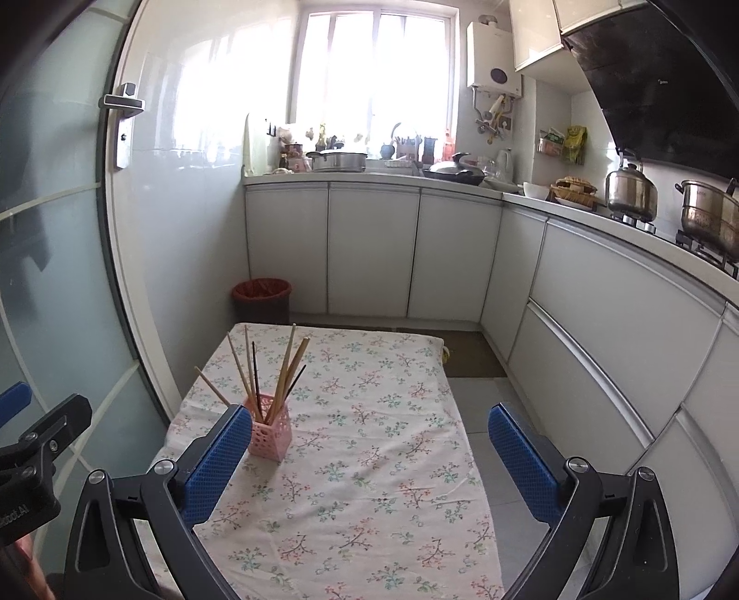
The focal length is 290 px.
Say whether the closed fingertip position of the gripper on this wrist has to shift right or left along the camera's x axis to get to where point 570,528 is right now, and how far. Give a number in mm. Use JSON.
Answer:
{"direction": "right", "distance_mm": 47}

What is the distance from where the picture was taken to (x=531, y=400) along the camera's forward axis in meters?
0.90

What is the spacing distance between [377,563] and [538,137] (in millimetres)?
1876

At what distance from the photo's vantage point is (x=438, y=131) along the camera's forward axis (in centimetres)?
146.9

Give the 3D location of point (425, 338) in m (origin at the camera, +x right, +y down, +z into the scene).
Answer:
(0.162, 0.041, 0.839)

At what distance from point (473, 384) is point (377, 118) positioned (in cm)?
163.1

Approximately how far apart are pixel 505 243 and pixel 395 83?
126.9 centimetres

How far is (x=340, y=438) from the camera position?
0.51 meters

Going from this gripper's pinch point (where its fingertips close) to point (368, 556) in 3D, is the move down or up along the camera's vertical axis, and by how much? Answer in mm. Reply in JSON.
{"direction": "down", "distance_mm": 292}

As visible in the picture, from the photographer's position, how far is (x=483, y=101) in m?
1.25

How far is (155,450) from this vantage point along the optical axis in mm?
477

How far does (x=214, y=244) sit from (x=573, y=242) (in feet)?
4.05

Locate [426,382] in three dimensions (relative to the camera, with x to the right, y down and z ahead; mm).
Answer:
(132, 138, 664)

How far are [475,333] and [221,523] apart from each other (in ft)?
4.82

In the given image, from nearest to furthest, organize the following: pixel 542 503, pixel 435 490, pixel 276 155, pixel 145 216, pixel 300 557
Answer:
1. pixel 542 503
2. pixel 300 557
3. pixel 435 490
4. pixel 145 216
5. pixel 276 155

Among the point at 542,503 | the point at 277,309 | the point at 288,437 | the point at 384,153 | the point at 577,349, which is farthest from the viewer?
the point at 384,153

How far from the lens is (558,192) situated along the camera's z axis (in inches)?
40.58

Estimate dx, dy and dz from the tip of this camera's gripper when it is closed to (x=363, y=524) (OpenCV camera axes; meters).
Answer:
(-0.012, 0.266, 0.226)

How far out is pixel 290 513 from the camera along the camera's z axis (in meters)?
0.36

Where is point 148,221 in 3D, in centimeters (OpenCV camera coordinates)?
(-58.0, -26.9, 53.6)

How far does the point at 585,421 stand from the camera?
0.59 metres

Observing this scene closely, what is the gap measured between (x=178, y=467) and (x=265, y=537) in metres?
0.38

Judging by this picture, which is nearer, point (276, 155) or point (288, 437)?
point (288, 437)

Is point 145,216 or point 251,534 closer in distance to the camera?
point 251,534

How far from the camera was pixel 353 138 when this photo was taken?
1.52 m

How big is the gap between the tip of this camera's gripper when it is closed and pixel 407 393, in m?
0.52

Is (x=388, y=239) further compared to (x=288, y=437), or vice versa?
(x=388, y=239)
